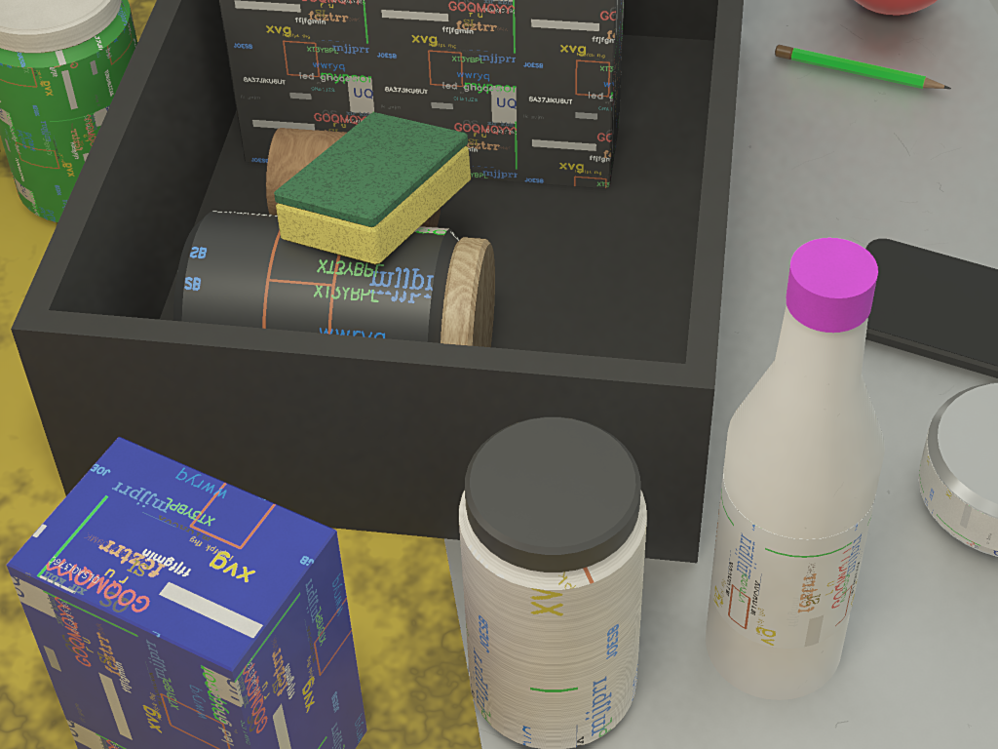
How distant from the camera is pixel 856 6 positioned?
1.093 m

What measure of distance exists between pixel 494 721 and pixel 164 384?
0.667ft

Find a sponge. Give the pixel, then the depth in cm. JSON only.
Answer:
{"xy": [372, 187], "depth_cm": 81.1}

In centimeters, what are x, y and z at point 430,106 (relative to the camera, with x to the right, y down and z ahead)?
(-3.7, -14.4, 95.4)

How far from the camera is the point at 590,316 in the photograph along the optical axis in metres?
0.915

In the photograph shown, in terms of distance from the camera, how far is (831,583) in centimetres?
70.4

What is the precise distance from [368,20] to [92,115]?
0.499 feet

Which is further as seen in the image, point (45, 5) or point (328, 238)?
point (45, 5)

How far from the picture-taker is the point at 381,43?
0.929 m

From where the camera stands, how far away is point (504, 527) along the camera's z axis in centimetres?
65.2

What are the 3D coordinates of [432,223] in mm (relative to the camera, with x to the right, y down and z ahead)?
(-36, -81, 945)

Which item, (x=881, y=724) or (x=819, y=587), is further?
(x=881, y=724)

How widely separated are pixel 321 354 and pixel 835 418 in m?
0.221

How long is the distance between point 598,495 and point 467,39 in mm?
344

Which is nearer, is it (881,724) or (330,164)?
(881,724)

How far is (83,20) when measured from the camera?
2.902ft

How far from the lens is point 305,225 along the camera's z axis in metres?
0.814

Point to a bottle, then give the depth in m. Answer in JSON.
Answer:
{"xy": [798, 487], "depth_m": 0.658}

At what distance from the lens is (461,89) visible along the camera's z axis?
943 millimetres
